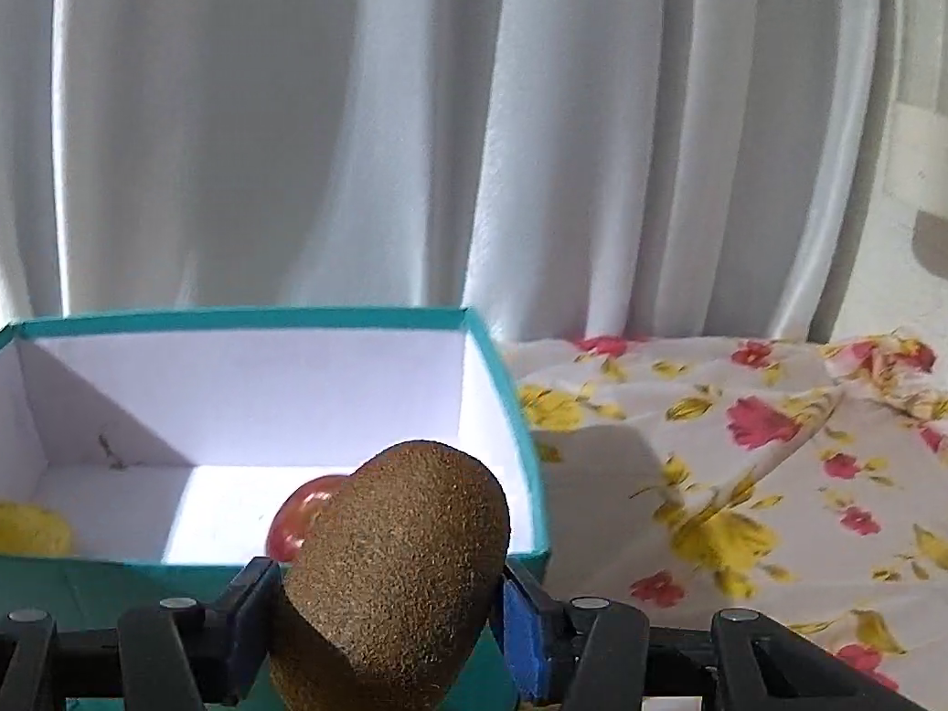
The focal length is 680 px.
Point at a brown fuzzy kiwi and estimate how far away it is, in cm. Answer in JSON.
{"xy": [395, 575], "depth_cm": 11.6}
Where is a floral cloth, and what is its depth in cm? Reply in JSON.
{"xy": [821, 488], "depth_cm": 40.5}
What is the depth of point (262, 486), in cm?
41.6
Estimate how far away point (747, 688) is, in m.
0.067
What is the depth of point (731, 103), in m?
0.491
